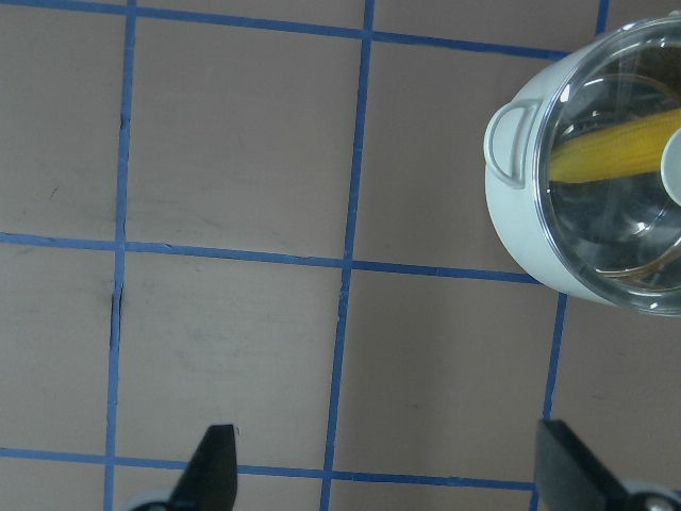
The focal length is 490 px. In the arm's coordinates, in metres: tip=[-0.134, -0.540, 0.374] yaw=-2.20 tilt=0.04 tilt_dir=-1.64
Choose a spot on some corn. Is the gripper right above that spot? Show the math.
Corn: at (625, 149)
Going straight down, the gripper lands at: (343, 280)
Gap right in the image ≈ 0.248 m
Gap up in the image ≈ 0.128 m
Image right, in the arm's axes = (cos(yaw), sin(yaw)) = (cos(-2.20), sin(-2.20)) = (-0.589, -0.808)
Image up, in the arm's axes = (-sin(yaw), cos(yaw)) = (0.808, -0.589)
Move = gap right · image right + gap up · image up = 0.248 · (-0.589, -0.808) + 0.128 · (0.808, -0.589) = (-0.043, -0.276) m
Target = tip + move = (-0.134, -0.540) + (-0.043, -0.276) = (-0.177, -0.816) m
Length of the move = √((-0.043)² + (-0.276)²) = 0.279 m
Lined up (within 0.02 m)? 0.279 ≥ 0.02, so no
